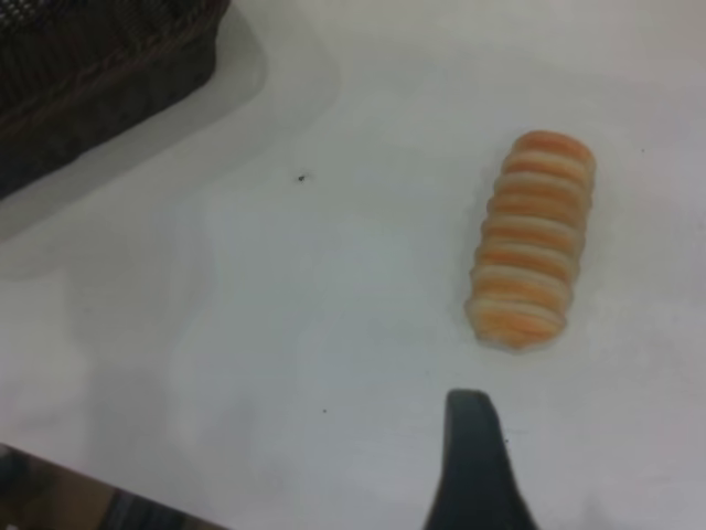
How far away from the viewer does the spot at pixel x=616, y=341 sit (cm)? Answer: 43 centimeters
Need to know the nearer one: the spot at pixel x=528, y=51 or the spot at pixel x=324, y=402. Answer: the spot at pixel x=324, y=402
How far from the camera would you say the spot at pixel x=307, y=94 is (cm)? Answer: 54 centimeters
